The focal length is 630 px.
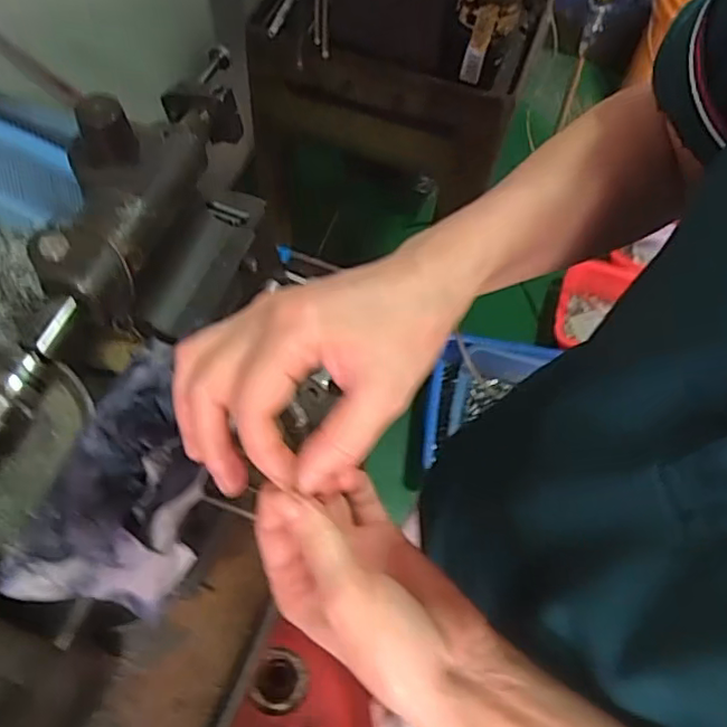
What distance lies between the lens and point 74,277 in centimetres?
38.8

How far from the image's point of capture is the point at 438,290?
255 mm

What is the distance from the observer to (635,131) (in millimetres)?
334

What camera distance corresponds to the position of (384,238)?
164.3 cm

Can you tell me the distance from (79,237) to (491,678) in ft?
1.128

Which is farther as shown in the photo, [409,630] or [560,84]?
[560,84]

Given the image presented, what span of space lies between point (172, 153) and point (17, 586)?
299 millimetres

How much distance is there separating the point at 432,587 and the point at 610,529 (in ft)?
0.251

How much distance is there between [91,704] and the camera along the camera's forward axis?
18.81 inches

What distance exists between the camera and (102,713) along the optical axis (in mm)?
484

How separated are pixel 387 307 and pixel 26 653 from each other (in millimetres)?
318

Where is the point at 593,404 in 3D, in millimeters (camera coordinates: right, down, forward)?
(92, 17, 263)

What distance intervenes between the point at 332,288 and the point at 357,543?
12.3 cm

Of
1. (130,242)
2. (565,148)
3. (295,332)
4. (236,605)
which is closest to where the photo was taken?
(295,332)

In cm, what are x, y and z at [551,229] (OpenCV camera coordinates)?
(8.8, -6.3, 31.1)

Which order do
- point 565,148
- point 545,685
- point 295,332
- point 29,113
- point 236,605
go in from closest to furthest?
point 295,332 < point 545,685 < point 565,148 < point 236,605 < point 29,113

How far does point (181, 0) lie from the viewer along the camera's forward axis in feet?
3.611

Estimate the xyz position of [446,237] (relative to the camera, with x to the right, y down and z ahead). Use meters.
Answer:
(0.035, -0.054, 0.281)

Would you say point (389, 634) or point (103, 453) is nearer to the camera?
point (389, 634)

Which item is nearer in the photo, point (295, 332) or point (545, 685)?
point (295, 332)

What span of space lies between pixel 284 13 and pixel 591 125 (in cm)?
67.5

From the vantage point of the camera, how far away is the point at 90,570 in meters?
0.334

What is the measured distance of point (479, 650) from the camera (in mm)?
252
